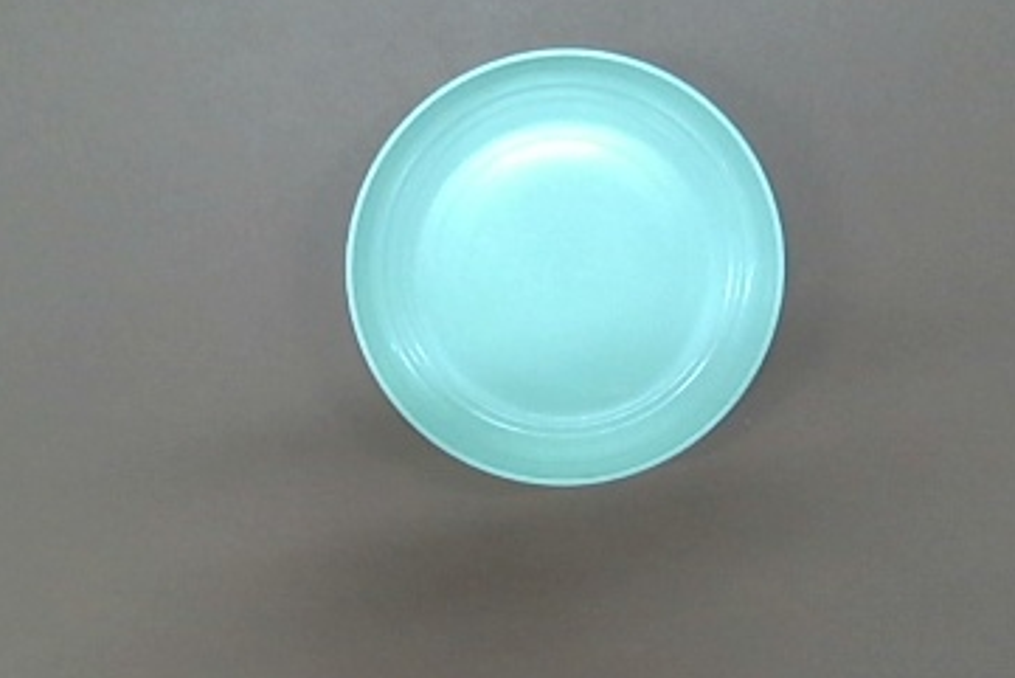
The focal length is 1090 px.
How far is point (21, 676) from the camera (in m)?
0.563
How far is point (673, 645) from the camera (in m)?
0.553
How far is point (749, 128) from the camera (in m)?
0.503
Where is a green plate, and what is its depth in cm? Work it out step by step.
Location: (563, 237)
Endpoints: (347, 268), (783, 268)
Span in pixels = 783 - 347 = 436 px
Physical span ≈ 19.7 cm
Depth = focal length × physical span / span in pixels = 1090 × 19.7 / 436 = 49.2 cm
